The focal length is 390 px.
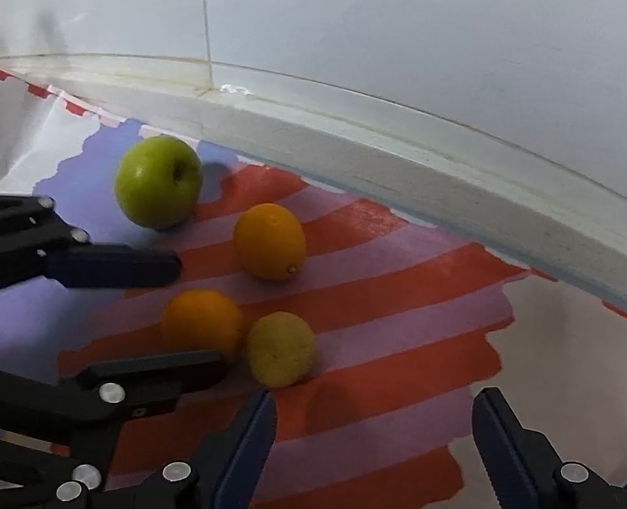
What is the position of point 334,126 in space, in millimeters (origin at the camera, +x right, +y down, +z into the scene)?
(9, -65, 194)

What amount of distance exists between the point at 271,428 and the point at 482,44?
0.531ft

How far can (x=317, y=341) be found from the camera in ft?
0.53

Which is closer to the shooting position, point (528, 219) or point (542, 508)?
point (542, 508)

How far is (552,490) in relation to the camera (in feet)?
0.20

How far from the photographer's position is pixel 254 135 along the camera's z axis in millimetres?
219

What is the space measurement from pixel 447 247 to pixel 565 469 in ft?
0.43

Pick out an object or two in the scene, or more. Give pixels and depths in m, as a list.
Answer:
- green apple (158, 181): 0.179 m
- small yellow fruit (279, 348): 0.136 m

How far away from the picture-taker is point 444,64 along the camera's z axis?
151 millimetres

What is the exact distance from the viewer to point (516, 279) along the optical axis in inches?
6.68

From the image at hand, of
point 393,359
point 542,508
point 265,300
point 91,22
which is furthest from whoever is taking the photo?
point 91,22

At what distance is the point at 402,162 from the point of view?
180 mm

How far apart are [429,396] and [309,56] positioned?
0.17 meters

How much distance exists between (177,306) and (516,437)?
0.405 ft

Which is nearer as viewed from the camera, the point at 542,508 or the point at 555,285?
the point at 542,508

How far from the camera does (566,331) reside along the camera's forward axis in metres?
0.15

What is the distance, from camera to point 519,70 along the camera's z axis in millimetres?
133

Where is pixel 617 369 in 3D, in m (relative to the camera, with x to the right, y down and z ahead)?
(0.141, 0.052, 0.138)
